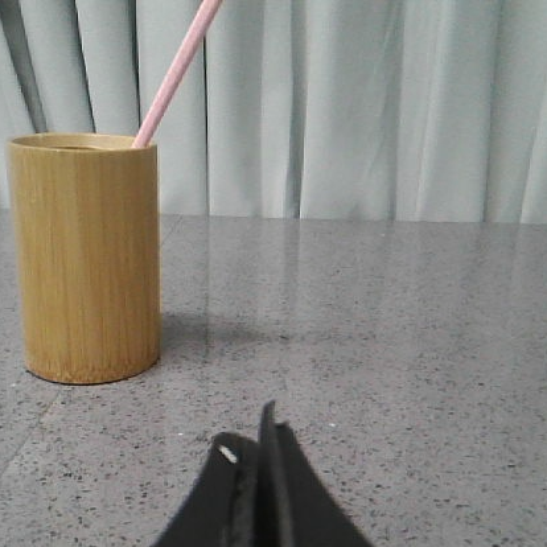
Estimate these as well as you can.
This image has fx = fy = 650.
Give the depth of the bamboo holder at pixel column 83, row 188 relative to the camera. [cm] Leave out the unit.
32.8

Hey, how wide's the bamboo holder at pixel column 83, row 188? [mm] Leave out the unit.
76

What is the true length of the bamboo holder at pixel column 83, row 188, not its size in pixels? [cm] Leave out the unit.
15.0

